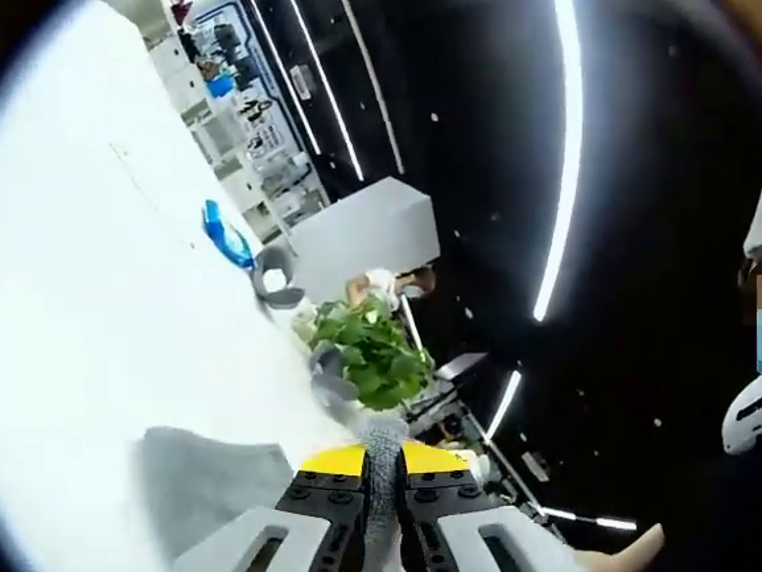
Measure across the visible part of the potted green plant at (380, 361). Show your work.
Physical size ≈ 38.2 cm
Edges: (327, 302), (412, 396)
Size in the image = √((412 - 327)² + (396 - 302)²) = 127 px
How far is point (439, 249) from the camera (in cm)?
426.2
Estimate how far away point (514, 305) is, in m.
3.42
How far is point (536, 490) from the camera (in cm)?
457.8
